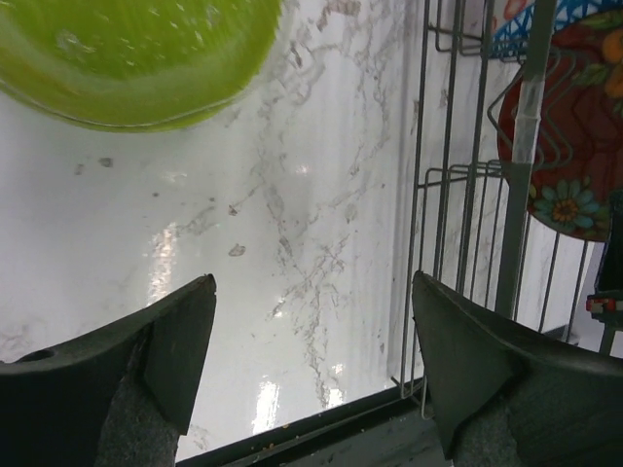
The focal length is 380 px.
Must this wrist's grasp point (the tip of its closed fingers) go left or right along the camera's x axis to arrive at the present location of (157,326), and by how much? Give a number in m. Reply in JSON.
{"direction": "left", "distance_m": 0.038}

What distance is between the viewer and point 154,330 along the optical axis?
0.304 feet

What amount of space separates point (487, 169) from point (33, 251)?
0.374 m

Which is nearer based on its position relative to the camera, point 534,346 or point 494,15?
point 534,346

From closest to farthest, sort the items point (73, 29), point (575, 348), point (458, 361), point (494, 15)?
1. point (575, 348)
2. point (458, 361)
3. point (73, 29)
4. point (494, 15)

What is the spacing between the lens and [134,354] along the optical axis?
8.3 cm

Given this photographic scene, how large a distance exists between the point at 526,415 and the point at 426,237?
291mm

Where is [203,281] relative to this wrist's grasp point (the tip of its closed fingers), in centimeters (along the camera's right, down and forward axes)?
(-3.8, -0.2, -1.4)

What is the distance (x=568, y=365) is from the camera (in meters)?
0.059

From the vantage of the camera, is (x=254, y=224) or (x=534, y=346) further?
(x=254, y=224)

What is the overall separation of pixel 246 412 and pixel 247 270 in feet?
0.343

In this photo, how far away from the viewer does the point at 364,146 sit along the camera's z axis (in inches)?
10.86

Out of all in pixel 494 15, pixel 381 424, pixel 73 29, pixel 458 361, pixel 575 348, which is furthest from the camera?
pixel 381 424

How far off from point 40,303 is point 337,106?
0.654ft

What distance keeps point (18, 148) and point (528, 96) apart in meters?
0.230

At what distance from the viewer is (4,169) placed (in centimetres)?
15.6

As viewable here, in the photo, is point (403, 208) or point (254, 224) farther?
point (403, 208)

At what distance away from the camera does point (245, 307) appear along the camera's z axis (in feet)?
0.802

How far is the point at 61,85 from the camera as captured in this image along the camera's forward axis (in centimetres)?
15.0

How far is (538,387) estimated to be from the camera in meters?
0.062

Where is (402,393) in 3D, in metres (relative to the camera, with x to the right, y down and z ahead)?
(0.086, 0.160, 0.383)

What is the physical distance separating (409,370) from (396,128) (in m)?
0.238

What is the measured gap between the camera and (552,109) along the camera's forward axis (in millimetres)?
293

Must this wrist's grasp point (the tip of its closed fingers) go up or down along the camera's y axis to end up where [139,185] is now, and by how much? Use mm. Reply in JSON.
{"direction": "up", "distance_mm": 43}

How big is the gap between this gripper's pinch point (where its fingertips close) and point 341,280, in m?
0.146

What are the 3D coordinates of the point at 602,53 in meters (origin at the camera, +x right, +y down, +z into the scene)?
(0.196, -0.125, 0.260)

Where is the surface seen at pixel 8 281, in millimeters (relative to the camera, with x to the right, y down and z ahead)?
(-135, 20, 165)
